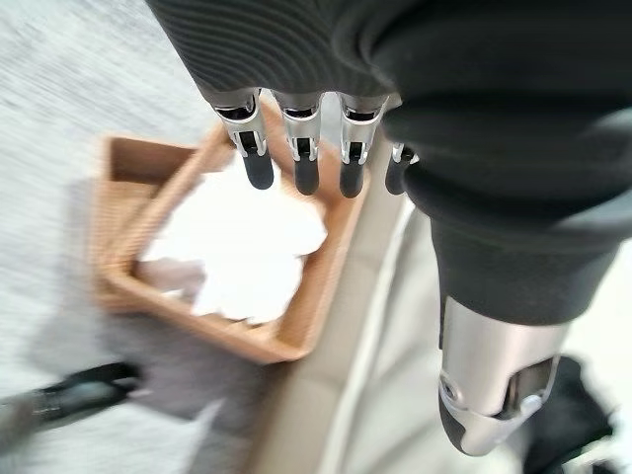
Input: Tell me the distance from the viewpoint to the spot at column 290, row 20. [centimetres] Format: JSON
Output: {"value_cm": 6.2}
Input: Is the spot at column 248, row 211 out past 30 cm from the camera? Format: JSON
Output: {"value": true}
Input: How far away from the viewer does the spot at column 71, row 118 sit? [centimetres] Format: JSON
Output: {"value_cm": 58.2}
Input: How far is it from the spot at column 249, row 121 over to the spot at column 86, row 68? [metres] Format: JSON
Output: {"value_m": 0.744}
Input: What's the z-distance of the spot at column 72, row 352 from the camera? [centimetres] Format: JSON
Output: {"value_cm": 48.2}
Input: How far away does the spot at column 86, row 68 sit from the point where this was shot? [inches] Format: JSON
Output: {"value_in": 24.5}
